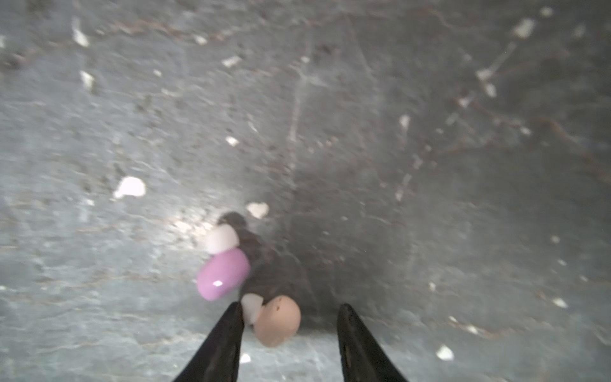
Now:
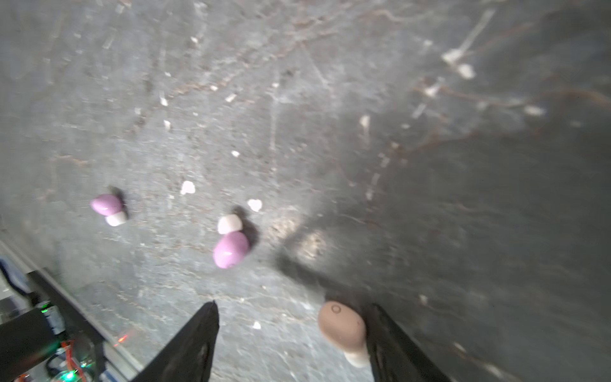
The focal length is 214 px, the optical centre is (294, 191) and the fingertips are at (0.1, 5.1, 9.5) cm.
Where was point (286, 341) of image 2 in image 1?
[285, 365]
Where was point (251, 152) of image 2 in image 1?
[259, 140]
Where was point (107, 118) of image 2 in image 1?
out of view
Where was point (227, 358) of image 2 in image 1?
out of view
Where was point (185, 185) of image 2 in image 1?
[125, 183]
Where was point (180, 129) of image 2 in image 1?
[119, 92]
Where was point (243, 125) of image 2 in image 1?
[249, 103]
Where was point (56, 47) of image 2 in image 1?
out of view
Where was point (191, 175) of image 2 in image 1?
[139, 167]
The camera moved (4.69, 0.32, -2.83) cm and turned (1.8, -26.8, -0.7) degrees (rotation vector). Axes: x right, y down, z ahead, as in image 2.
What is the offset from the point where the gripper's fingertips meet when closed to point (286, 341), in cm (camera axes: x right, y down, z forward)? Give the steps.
In image 1: (285, 365)
Lens distortion: small
With the camera's turn undone = (285, 365) rotated by (-1.8, 26.8, 0.7) degrees = (390, 395)
Shift in x = 390 - 286 = 104 px
Pixels from centre = 390 - 294 = 96 px
Depth = (focal length × move right - pixels from centre × move ahead) / shift = (214 × 4.69 - 96 × (-2.83)) / 104 = (1003.66 - (-271.68)) / 104 = 1275.34 / 104 = 12.3 cm
Right of the camera ≈ -0.5 cm
Down from the camera ≈ 8.1 cm
Offset = (right, down, depth) - fingertips = (-0.5, 8.1, 12.3) - (0.1, 5.1, 9.5) = (-0.6, 3.0, 2.8) cm
Would the fingertips close on that exact spot? no
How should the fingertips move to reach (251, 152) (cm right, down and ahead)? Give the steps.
In image 1: (259, 140)
Lens distortion: small
With the camera's turn undone = (259, 140) rotated by (-1.8, 26.8, 0.7) degrees = (362, 146)
Shift in x = 362 - 251 = 111 px
Pixels from centre = 362 - 294 = 68 px
Depth = (focal length × move right - pixels from centre × move ahead) / shift = (214 × 4.69 - 68 × (-2.83)) / 111 = (1003.66 - (-192.44)) / 111 = 1196.1 / 111 = 10.8 cm
Right of the camera ≈ -2.1 cm
Down from the camera ≈ -1.8 cm
Offset = (right, down, depth) - fingertips = (-2.1, -1.8, 10.8) - (0.1, 5.1, 9.5) = (-2.2, -6.9, 1.3) cm
Would the fingertips close on that exact spot? no
